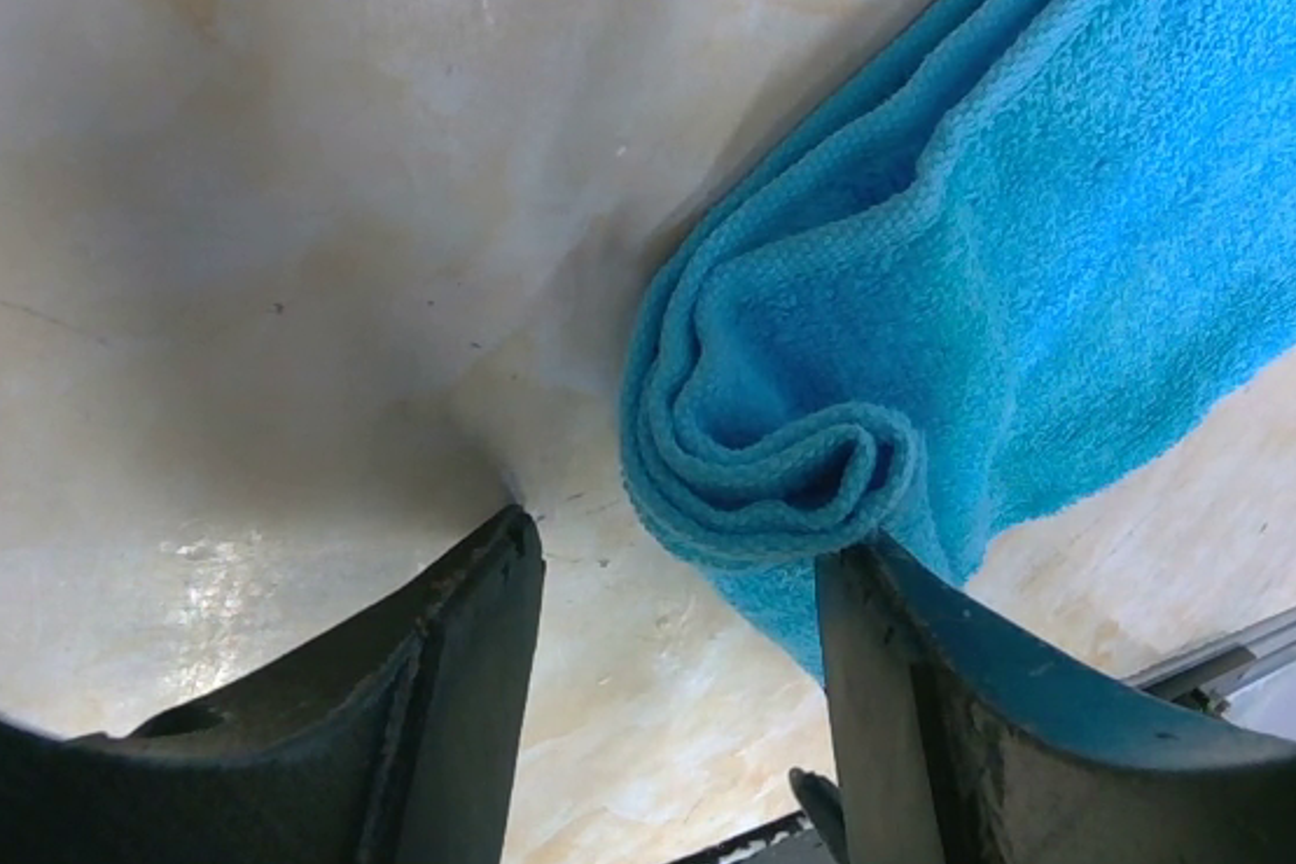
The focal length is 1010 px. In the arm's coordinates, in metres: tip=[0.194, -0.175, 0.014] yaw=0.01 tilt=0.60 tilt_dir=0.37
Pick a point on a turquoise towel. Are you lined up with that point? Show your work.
Turquoise towel: at (1185, 113)
Going straight down, the gripper lands at: (668, 525)
Offset right in the image ≈ 0.088 m
Offset up in the image ≈ 0.046 m
Image right, in the arm's axes = (cos(yaw), sin(yaw)) = (cos(0.01), sin(0.01)) = (1.000, 0.010)
Image up, in the arm's axes = (-sin(yaw), cos(yaw)) = (-0.010, 1.000)
Move = offset right · image right + offset up · image up = 0.088 · (1.000, 0.010) + 0.046 · (-0.010, 1.000) = (0.088, 0.047) m
New position = tip + move = (0.194, -0.175) + (0.088, 0.047) = (0.282, -0.128) m
Distance to move = √(0.088² + 0.047²) = 0.100 m
Lined up (within 0.02 m)? 0.100 ≥ 0.02, so no
